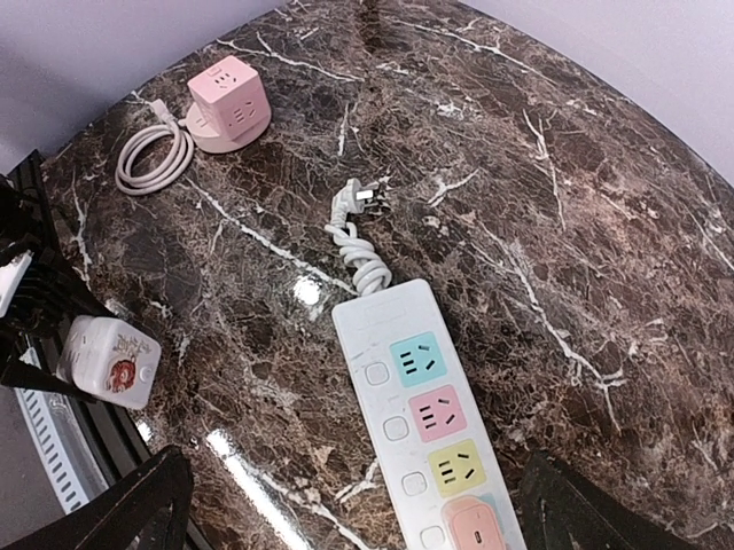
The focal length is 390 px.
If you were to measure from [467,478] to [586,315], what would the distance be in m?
0.179

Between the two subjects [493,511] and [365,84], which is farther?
[365,84]

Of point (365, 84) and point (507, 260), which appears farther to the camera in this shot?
point (365, 84)

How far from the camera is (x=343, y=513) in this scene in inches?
10.22

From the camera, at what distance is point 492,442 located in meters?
0.274

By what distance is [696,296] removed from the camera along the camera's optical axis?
302mm

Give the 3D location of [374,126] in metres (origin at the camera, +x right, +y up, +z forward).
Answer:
(0.020, 0.166, 0.416)

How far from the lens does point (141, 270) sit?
362 mm

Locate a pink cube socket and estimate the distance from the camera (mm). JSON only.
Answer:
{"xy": [226, 96], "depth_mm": 340}

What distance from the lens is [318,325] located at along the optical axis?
32.5cm

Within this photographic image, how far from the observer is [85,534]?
0.049 m

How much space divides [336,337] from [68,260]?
0.336 m

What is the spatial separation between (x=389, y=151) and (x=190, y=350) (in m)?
0.277

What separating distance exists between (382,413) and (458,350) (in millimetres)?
86

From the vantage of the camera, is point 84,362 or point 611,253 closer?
point 84,362

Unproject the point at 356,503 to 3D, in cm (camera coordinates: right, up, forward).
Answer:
(0.0, -17.1, 26.3)

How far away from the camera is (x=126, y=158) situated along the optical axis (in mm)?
428

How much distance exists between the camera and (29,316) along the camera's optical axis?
14.6 cm
